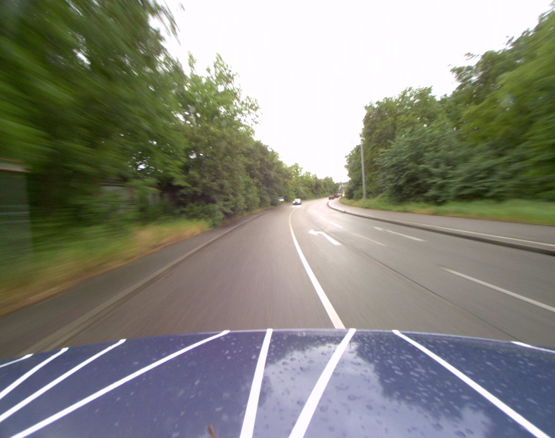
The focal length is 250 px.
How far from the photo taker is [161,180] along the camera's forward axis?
51.0 ft

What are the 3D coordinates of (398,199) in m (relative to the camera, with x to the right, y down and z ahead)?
(11.68, -1.94, 24.14)

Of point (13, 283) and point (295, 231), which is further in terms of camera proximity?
point (295, 231)

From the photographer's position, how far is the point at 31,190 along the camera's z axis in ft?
19.5

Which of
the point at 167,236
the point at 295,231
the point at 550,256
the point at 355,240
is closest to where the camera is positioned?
the point at 550,256

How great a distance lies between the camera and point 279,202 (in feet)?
188

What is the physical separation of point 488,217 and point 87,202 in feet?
52.9

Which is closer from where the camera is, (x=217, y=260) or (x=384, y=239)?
(x=217, y=260)

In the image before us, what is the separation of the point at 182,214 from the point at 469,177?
18.8 m

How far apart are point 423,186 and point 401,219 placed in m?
6.95

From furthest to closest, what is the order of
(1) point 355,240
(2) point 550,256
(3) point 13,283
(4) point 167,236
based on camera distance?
1. (1) point 355,240
2. (4) point 167,236
3. (2) point 550,256
4. (3) point 13,283

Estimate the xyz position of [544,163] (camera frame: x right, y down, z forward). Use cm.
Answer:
(1376, -290, 1295)

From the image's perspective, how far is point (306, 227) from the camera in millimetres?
15571

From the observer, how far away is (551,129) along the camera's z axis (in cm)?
1204

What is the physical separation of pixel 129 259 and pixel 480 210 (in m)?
16.5

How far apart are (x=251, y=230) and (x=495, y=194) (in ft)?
48.7

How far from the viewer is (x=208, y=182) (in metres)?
14.1

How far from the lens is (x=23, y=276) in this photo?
13.1 ft

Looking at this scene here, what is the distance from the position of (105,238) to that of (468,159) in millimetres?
22194

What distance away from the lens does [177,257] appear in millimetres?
7341

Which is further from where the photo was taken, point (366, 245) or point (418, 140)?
point (418, 140)

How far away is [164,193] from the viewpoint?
17.0 metres

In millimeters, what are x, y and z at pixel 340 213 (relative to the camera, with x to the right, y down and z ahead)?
(6890, -626, 27323)
